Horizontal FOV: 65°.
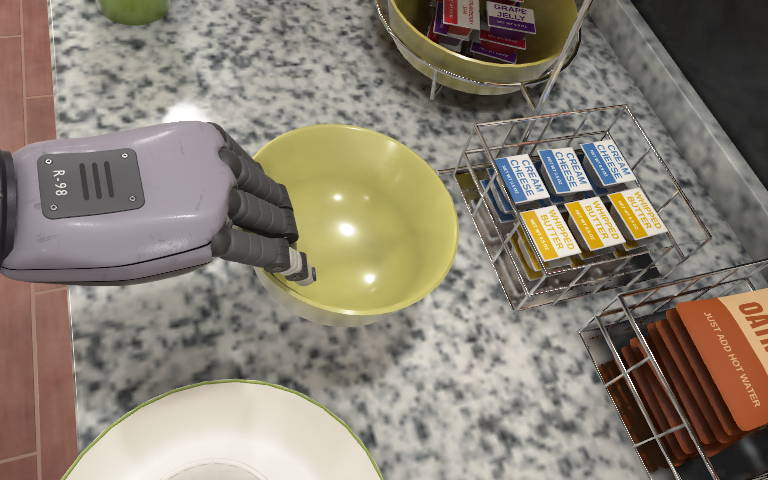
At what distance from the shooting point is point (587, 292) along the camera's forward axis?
54.8 cm

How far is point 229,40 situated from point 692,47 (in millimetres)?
494

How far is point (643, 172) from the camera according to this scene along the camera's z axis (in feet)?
2.107

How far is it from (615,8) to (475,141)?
270 mm

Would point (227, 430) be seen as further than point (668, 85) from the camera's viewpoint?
No

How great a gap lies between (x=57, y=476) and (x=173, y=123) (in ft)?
3.904

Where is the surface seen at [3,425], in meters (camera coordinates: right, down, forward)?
(-0.779, 0.380, 1.242)

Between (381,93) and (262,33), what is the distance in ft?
0.478

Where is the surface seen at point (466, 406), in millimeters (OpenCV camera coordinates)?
(65, 131, 478)

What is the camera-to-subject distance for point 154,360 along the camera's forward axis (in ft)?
1.493

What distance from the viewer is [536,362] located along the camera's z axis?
0.508 m

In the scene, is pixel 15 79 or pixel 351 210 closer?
pixel 351 210

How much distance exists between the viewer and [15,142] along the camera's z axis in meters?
1.589

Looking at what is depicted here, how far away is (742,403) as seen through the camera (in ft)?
1.326

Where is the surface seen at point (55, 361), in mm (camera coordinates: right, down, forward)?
(-716, 265, 1324)

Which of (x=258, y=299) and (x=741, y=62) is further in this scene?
(x=741, y=62)

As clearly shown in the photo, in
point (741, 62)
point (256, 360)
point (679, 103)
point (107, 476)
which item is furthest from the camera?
point (679, 103)

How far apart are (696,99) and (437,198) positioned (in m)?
0.399

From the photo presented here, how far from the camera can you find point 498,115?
2.130ft

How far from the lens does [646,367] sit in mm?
481

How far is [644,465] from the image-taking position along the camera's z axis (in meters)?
0.474

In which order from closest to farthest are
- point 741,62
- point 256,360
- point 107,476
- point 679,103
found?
1. point 107,476
2. point 256,360
3. point 741,62
4. point 679,103

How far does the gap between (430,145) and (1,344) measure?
3.863 feet
